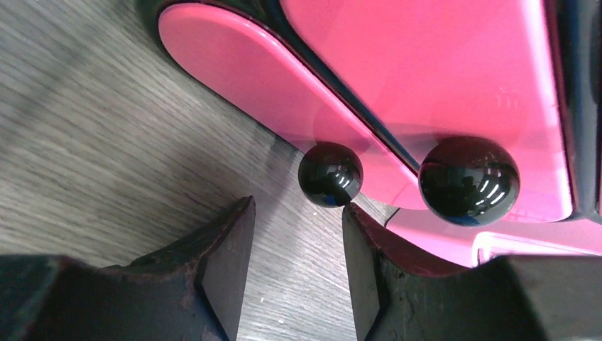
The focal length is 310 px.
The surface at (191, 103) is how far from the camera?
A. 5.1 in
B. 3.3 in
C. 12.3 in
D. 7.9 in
A. 5.1 in
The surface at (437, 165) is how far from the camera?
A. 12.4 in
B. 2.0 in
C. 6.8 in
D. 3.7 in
D. 3.7 in
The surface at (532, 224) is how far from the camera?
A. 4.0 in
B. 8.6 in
B. 8.6 in
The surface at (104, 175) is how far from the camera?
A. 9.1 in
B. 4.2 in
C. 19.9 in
B. 4.2 in
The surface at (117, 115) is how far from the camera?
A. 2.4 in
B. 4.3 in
B. 4.3 in
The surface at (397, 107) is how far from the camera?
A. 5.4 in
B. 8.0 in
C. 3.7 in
C. 3.7 in
